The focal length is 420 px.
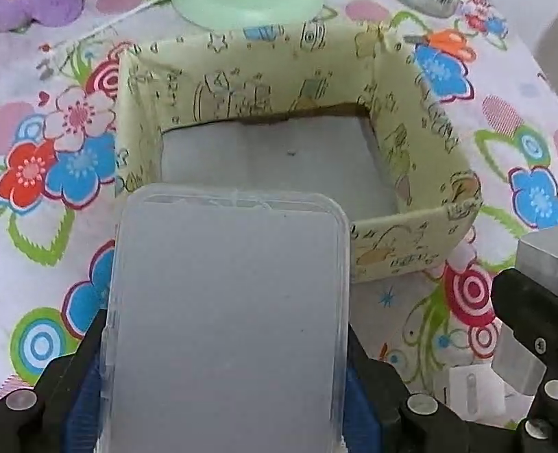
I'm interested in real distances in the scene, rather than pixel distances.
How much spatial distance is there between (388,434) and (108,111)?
0.349 m

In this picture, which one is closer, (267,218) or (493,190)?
(267,218)

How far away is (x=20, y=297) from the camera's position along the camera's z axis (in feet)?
0.863

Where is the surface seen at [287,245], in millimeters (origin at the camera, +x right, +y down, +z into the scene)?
(2, 4, 100)

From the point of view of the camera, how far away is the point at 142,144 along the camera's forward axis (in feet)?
0.770

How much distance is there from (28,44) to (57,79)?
8.7 cm

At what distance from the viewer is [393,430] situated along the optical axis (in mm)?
74

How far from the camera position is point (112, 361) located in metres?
0.089

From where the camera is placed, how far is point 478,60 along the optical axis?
0.424m

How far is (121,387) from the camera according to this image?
0.286 feet

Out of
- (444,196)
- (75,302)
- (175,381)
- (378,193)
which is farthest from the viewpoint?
(378,193)

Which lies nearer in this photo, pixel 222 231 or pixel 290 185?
pixel 222 231

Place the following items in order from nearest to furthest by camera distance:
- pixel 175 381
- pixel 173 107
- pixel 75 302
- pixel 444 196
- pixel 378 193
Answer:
pixel 175 381 → pixel 444 196 → pixel 75 302 → pixel 173 107 → pixel 378 193

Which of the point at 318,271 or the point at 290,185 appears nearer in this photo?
the point at 318,271

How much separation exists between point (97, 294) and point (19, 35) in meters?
0.339

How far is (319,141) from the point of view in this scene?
1.102 feet

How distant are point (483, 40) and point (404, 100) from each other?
28.1 cm

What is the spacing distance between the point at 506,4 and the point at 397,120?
0.569m

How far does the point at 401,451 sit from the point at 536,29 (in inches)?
35.32

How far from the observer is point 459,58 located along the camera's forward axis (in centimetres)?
42.0

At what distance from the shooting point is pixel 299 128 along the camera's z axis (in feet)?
1.111

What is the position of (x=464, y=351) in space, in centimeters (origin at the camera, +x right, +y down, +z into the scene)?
(13.9, 9.1, 28.1)

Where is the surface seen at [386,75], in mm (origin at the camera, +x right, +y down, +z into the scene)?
(82, -110, 293)
